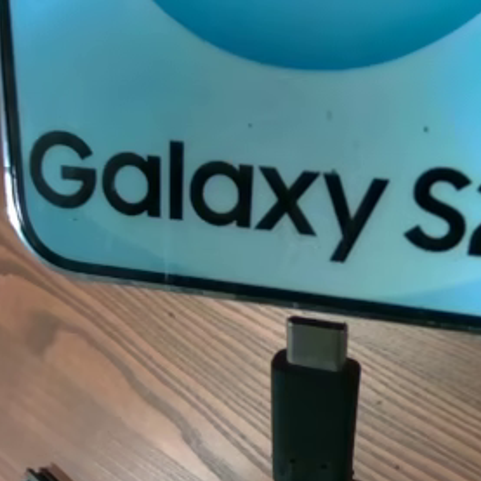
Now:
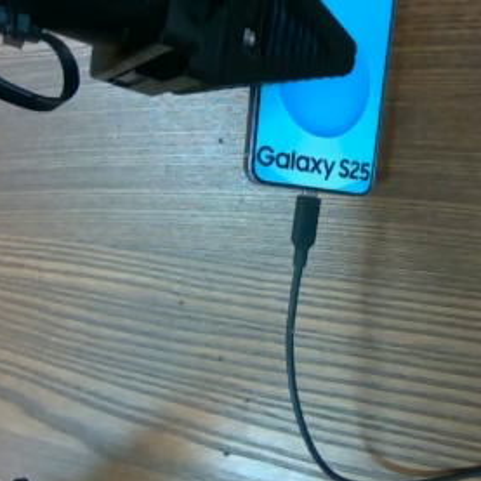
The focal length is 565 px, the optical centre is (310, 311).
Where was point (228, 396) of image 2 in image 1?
out of view
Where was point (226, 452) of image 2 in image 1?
out of view
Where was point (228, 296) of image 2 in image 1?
[426, 413]
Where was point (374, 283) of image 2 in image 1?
out of view
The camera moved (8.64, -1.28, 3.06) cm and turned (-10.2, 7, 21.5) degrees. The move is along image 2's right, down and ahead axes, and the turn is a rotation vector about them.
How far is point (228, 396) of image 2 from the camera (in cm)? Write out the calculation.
In image 1: out of view, so can't triangulate
Depth ≈ 35.0 cm
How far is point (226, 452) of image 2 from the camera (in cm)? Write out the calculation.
In image 1: out of view, so can't triangulate
Depth ≈ 35.6 cm
